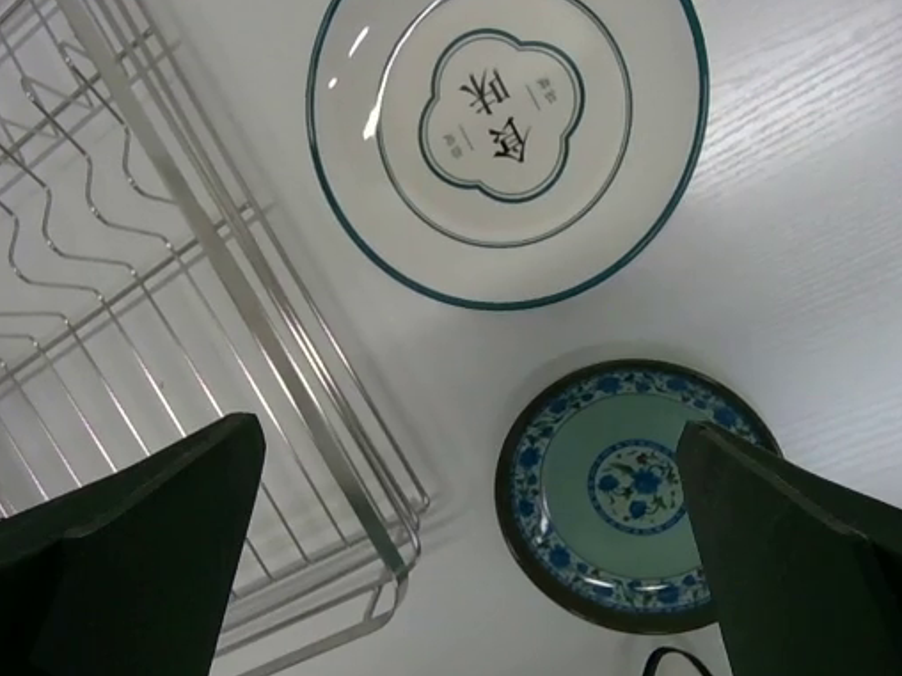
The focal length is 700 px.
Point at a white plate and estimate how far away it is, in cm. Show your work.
Pixel: (510, 84)
Edges: (308, 103), (705, 103)
Size in pixels = 705 - 308 = 397 px
Actual size: about 20.9 cm
Distance from the camera = focal length * actual size / size in pixels = 700 * 20.9 / 397 = 36.9 cm
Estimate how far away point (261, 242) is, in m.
0.41
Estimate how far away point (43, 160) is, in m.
0.43
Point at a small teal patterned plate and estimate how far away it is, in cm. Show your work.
Pixel: (593, 518)
Edges: (576, 613), (674, 365)
Size in pixels = sqrt((674 - 576)^2 + (613 - 365)^2) = 267 px
Actual size: about 14.8 cm
Distance from the camera = focal length * actual size / size in pixels = 700 * 14.8 / 267 = 38.8 cm
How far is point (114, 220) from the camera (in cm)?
42.9
